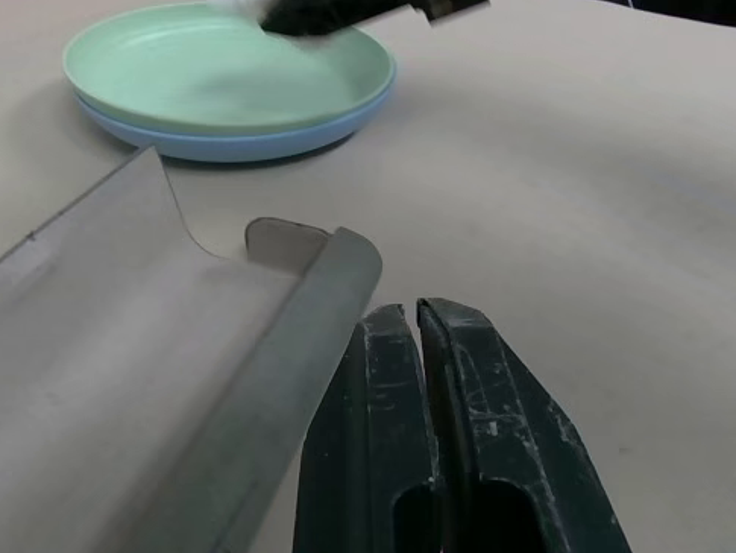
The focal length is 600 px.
Query: Is the light blue plate at pixel x=231, y=142 nearer than 20 centimetres to the camera or not? Write 1 for yes and 0 for no.
Result: 0
Query: Is it the case that the mint green plate at pixel x=172, y=64 is closer to the camera than the surface at x=408, y=363? Write 1 for yes and 0 for no.
Result: 0
Query: distance camera the surface at x=343, y=5
Answer in centimeters. A rough figure will do. Number only.
Result: 25
Query: Give the range difference of the surface at x=82, y=61 relative to the surface at x=718, y=540. Answer in centimeters. A rough figure will do. Number only.
Result: 17
Query: The surface at x=439, y=6 and the surface at x=8, y=132: how much farther off is the second one? Answer in centimeters. A rough figure will do. Number only.
Result: 8
Query: quick q: the surface at x=688, y=190 under 20 centimetres from the cam? Write 1 for yes and 0 for no.
Result: 0
